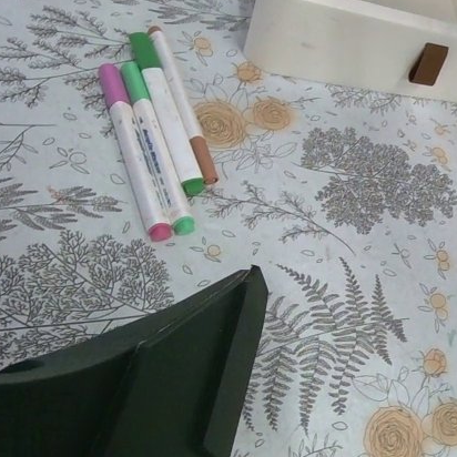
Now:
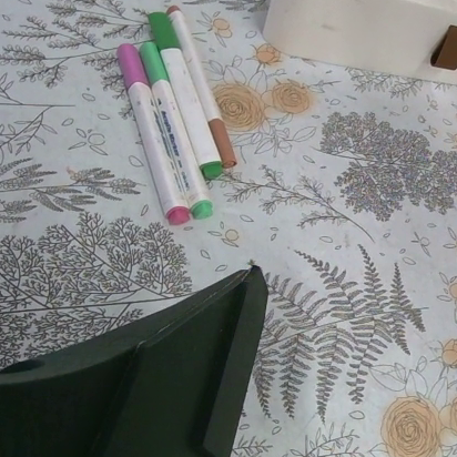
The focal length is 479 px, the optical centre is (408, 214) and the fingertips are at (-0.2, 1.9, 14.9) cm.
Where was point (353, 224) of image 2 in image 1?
[334, 238]
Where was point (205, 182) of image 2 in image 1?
[187, 198]
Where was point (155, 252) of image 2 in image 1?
[137, 268]
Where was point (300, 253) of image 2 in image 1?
[282, 267]
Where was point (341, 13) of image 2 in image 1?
[319, 32]
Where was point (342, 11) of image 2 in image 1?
[321, 30]
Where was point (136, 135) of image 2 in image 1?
[117, 153]
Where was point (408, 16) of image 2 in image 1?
[386, 34]
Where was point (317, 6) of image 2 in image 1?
[296, 25]
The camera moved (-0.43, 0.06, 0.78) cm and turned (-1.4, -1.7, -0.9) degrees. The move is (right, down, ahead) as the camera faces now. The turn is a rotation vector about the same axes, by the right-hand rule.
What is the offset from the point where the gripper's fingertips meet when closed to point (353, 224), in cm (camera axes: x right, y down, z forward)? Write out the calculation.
Same point in image 1: (334, 238)
Lens distortion: small
Without the rotation = (334, 238) rotated by (1.4, 1.7, 0.9) degrees = (348, 225)
Shift in x = 348 - 353 = -5 px, too small to triangulate
Depth ≈ 32.5 cm
Right of the camera = (x - centre x) * depth / focal length = (353 - 408) * 32.5 / 479 = -3.7 cm
Down from the camera = (y - centre y) * depth / focal length = (224 - 214) * 32.5 / 479 = 0.7 cm
From the fingertips = (right, down, depth) - fingertips = (-3.7, 0.7, 32.5) - (-0.2, 1.9, 14.9) = (-3.5, -1.2, 17.6) cm
Is that point where the fingertips would close? no
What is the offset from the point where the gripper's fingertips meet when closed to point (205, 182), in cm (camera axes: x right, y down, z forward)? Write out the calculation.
Same point in image 1: (187, 198)
Lens distortion: small
Without the rotation = (187, 198) rotated by (1.4, 1.7, 0.9) degrees = (204, 183)
Shift in x = 204 - 205 = -1 px, too small to triangulate
Depth ≈ 28.5 cm
Right of the camera = (x - centre x) * depth / focal length = (205 - 408) * 28.5 / 479 = -12.1 cm
Down from the camera = (y - centre y) * depth / focal length = (182 - 214) * 28.5 / 479 = -1.9 cm
From the fingertips = (right, down, depth) - fingertips = (-12.1, -1.9, 28.5) - (-0.2, 1.9, 14.9) = (-11.9, -3.8, 13.6) cm
Is that point where the fingertips would close? no
